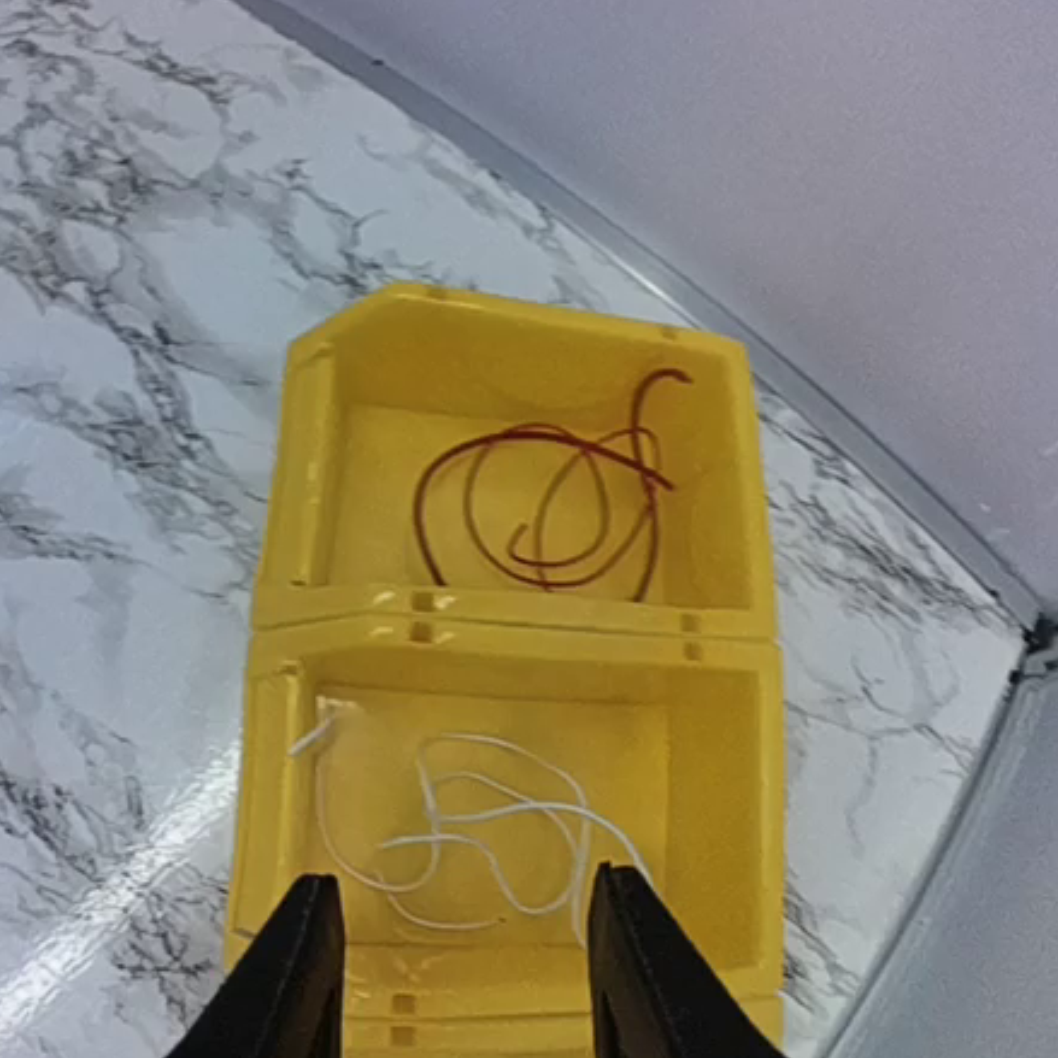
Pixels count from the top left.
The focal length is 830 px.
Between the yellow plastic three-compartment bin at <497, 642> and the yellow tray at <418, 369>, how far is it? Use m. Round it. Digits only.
0.13

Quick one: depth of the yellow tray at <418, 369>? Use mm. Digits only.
328

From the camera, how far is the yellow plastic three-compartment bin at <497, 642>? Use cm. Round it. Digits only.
25

